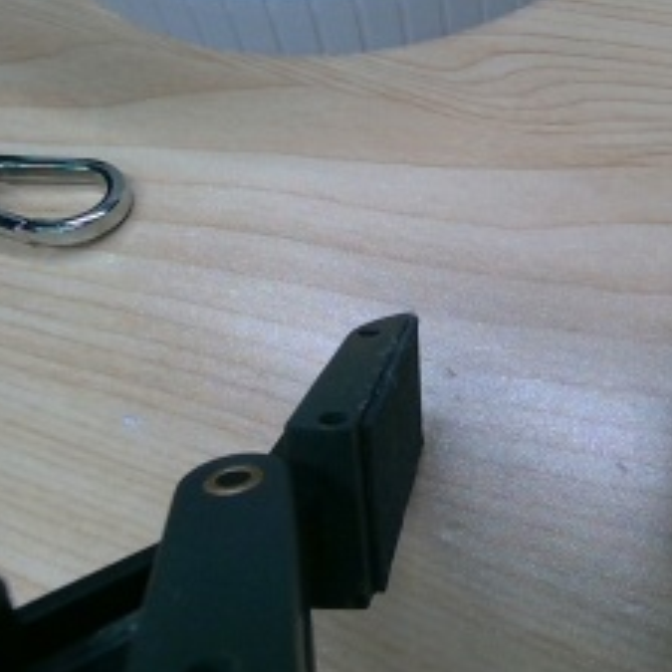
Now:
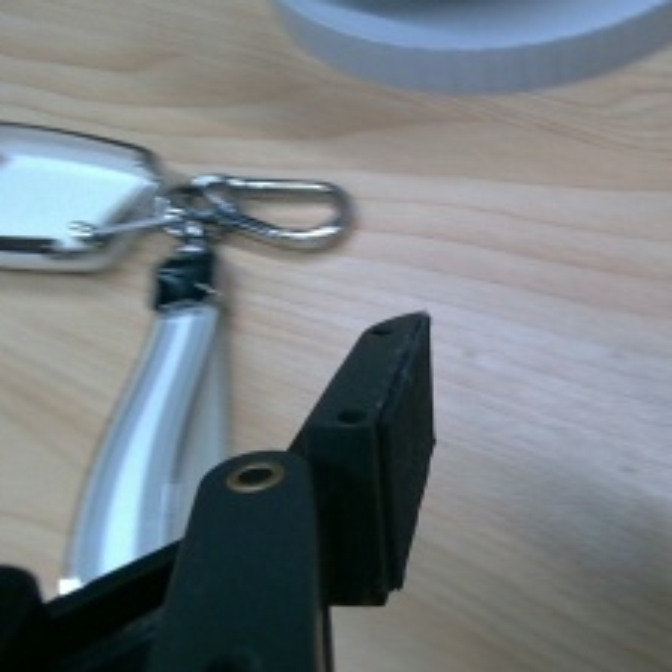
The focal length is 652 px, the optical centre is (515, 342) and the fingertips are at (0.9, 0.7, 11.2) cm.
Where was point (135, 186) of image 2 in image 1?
out of view
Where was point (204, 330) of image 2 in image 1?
out of view
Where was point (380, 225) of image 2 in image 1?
[165, 214]
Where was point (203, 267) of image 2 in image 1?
out of view
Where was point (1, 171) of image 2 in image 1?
out of view
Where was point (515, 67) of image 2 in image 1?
[347, 20]
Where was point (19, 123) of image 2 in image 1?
out of view
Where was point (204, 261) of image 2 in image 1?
out of view
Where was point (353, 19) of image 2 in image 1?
out of view
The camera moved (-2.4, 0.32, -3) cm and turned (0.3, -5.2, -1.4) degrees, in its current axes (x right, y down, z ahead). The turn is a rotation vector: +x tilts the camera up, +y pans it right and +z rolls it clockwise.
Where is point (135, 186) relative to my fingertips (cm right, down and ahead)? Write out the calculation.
In image 1: out of view, so can't triangulate
Estimated depth ≈ 17.0 cm
Right of the camera = (x - centre x) · depth / focal length = (135 - 515) · 17.0 / 652 = -9.9 cm
Down from the camera = (y - centre y) · depth / focal length = (186 - 342) · 17.0 / 652 = -4.1 cm
From the fingertips = (right, down, depth) - fingertips = (-9.9, -4.1, 17.0) - (0.9, 0.7, 11.2) = (-10.8, -4.8, 5.8) cm
Would the fingertips close on that exact spot? no
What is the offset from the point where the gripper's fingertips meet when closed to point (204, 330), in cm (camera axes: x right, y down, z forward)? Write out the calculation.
In image 1: out of view, so can't triangulate
Estimated depth ≈ 14.8 cm
Right of the camera = (x - centre x) · depth / focal length = (204 - 515) · 14.8 / 652 = -7.1 cm
Down from the camera = (y - centre y) · depth / focal length = (330 - 342) · 14.8 / 652 = -0.3 cm
From the fingertips = (right, down, depth) - fingertips = (-7.1, -0.3, 14.8) - (0.9, 0.7, 11.2) = (-8.0, -1.0, 3.6) cm
Would the fingertips close on that exact spot? no
